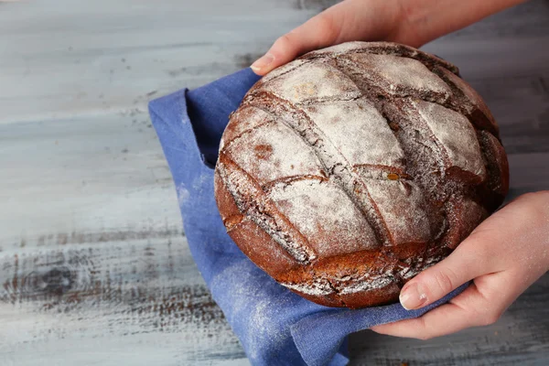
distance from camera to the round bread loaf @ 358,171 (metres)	0.56
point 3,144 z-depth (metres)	0.79
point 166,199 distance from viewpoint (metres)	0.77
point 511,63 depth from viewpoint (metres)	0.84
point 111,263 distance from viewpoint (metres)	0.73
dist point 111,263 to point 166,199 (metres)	0.09
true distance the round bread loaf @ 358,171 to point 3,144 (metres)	0.40
